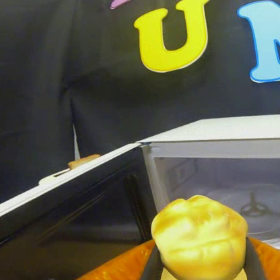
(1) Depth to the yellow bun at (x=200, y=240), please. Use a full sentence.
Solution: The depth of the yellow bun at (x=200, y=240) is 10.8cm.
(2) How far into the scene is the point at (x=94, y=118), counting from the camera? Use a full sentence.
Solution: The distance between the lens and the point at (x=94, y=118) is 97.1cm.
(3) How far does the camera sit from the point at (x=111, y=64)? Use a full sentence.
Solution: Looking through the camera, the point at (x=111, y=64) is about 86.1cm away.
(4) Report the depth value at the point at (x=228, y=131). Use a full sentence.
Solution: The point at (x=228, y=131) has a depth from the camera of 30.2cm.
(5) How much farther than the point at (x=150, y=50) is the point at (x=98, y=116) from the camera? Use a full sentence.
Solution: Subtracting the depth of the point at (x=150, y=50) from that of the point at (x=98, y=116) gives 21.6cm.
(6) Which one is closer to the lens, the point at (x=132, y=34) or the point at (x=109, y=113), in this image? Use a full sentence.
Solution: Of the point at (x=109, y=113) and the point at (x=132, y=34), the one nearer the lens is the point at (x=132, y=34).
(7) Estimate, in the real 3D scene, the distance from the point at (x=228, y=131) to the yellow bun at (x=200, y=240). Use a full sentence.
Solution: The actual distance between the point at (x=228, y=131) and the yellow bun at (x=200, y=240) is close to 23.1cm.
